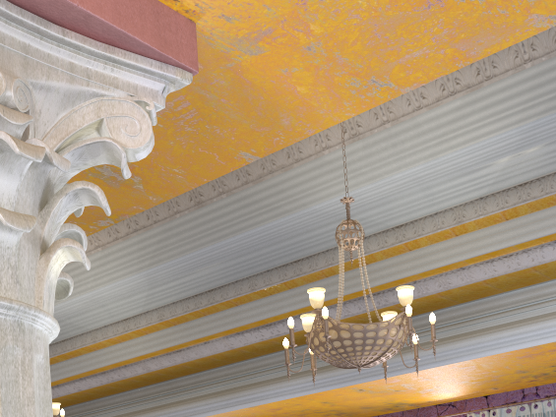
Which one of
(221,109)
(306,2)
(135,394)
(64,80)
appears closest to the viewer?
(64,80)

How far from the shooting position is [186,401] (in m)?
9.36

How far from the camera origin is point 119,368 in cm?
963

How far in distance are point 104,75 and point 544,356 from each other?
5.60 metres

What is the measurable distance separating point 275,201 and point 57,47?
4.89 meters

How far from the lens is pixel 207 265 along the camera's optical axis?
829 cm

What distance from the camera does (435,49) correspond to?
297 cm

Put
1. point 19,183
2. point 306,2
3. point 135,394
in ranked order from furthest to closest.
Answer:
point 135,394
point 306,2
point 19,183

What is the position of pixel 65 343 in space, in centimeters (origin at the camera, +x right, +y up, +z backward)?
(-241, -149, -984)

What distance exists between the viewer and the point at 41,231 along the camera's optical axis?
249 centimetres

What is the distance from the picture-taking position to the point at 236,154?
358cm

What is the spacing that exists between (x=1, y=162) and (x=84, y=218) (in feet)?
5.83

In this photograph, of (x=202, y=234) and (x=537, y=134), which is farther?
(x=202, y=234)

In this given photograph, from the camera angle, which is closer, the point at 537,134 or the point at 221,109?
the point at 221,109

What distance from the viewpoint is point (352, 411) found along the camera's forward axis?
30.9ft

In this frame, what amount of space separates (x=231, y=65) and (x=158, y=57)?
1.26 ft

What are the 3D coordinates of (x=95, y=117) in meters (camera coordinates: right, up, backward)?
(-0.49, 0.23, -2.60)

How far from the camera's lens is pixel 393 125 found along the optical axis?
661 cm

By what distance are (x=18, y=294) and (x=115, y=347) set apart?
735cm

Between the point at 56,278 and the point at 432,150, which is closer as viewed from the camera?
the point at 56,278

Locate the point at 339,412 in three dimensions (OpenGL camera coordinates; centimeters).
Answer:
(66, -221, -943)

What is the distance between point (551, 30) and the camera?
230 inches

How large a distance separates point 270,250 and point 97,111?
532 centimetres
